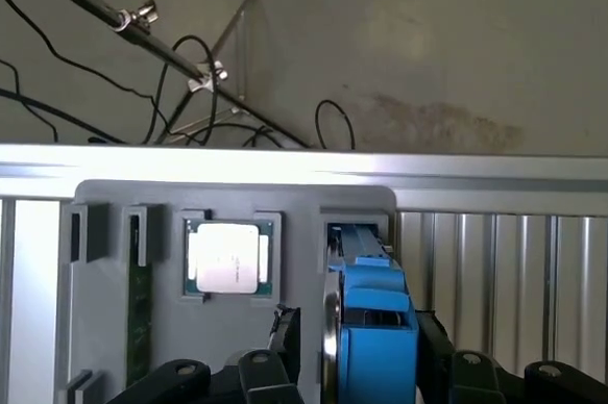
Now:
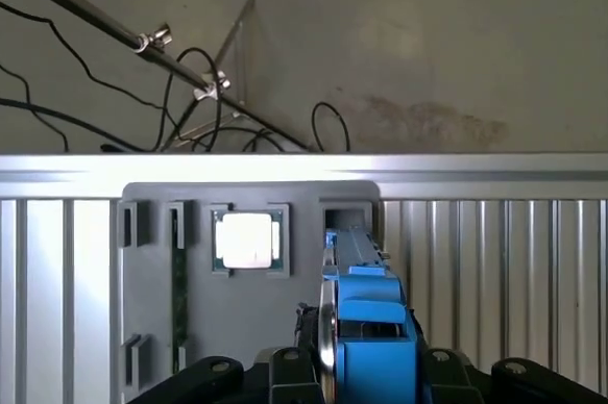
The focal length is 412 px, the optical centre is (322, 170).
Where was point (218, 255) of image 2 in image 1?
[190, 275]
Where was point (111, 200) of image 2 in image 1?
[61, 201]
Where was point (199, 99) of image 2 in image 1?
[194, 91]
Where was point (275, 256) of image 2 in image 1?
[263, 279]
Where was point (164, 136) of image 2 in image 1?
[155, 131]
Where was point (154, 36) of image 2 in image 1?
[138, 14]
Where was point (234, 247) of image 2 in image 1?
[210, 265]
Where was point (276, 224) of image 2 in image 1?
[265, 238]
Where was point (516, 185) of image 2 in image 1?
[568, 197]
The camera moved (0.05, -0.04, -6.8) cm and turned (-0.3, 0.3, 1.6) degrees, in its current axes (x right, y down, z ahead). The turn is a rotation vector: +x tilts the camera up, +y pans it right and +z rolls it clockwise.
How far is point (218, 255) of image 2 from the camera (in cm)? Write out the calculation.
Match in image 1: (190, 275)
Lens distortion: small
With the camera's turn undone = (190, 275) rotated by (0.3, -0.3, -1.6) degrees = (191, 277)
Shift in x = 191 − 218 = -27 px
Pixels from centre = 191 − 322 = -131 px
Depth = (focal length × move right − pixels from centre × move ahead) / shift = (412 × 0.05 − (-131) × (-6.8)) / (-27) = (20.6 − 890.8) / (-27) = -870.2 / (-27) = 32.2 cm
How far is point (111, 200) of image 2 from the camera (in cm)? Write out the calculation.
Match in image 1: (61, 201)
Lens distortion: small
With the camera's turn undone = (61, 201) rotated by (0.3, -0.3, -1.6) degrees = (59, 206)
Shift in x = 59 − 111 = -52 px
Pixels from centre = 59 − 322 = -263 px
Depth = (focal length × move right − pixels from centre × move ahead) / shift = (412 × 0.05 − (-263) × (-6.8)) / (-52) = (20.6 − 1788.4) / (-52) = -1767.8 / (-52) = 34.0 cm
